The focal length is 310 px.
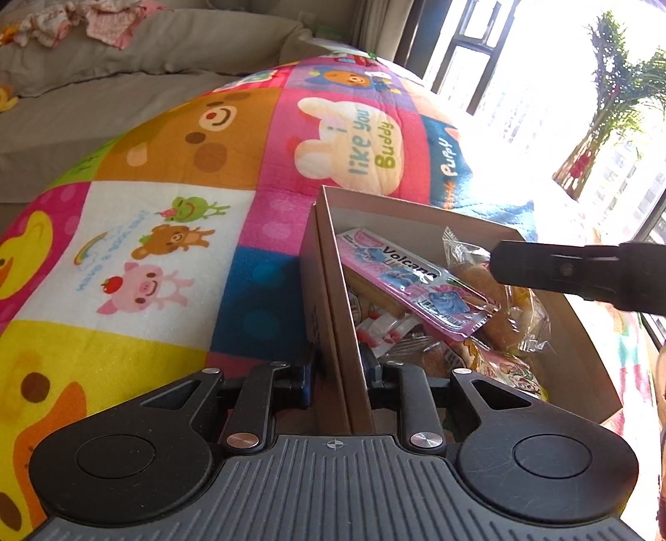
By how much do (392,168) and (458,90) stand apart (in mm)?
3254

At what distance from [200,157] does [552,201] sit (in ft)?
1.78

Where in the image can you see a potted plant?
(603, 104)

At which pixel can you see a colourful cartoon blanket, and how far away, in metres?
(166, 232), 0.246 metres

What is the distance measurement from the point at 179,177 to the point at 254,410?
0.29m

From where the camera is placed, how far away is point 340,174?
0.34 meters

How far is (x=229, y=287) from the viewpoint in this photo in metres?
0.21

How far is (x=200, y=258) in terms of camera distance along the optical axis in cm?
22.2

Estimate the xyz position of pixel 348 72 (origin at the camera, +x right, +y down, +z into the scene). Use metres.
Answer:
(0.024, -0.359, 0.469)

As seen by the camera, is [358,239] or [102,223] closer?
[358,239]

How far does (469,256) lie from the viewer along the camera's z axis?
193 millimetres

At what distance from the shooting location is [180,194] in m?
0.29

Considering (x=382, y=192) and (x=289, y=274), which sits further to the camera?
(x=382, y=192)

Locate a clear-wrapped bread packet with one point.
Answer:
[507, 308]

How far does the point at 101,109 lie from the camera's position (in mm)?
571

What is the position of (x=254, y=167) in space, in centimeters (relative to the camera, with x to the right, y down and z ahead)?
(-8.7, -11.7, 31.7)

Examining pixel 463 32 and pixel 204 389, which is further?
pixel 463 32

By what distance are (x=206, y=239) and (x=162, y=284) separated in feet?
0.19

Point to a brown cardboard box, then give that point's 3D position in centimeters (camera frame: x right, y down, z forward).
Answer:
(333, 291), at (-0.1, 0.7, 13.8)

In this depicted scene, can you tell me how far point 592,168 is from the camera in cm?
136.4

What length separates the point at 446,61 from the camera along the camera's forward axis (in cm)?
275.3
